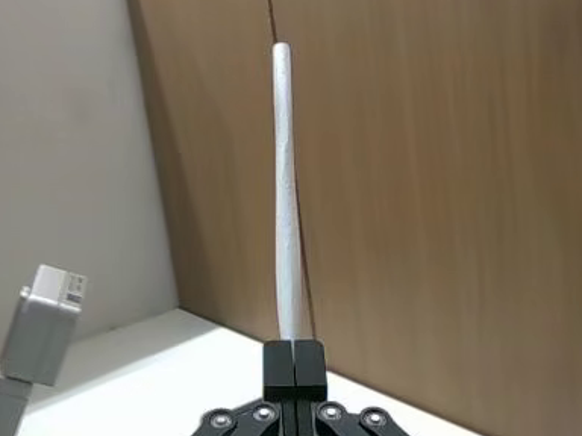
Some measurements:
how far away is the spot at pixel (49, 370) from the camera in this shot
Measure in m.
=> 0.293m.
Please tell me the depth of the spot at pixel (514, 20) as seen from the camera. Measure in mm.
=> 441mm.
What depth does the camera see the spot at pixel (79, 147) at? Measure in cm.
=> 89.6cm.
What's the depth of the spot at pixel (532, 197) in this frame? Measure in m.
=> 0.461m.
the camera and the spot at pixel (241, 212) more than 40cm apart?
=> Yes.
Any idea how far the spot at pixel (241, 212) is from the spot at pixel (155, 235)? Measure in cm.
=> 25.3cm.
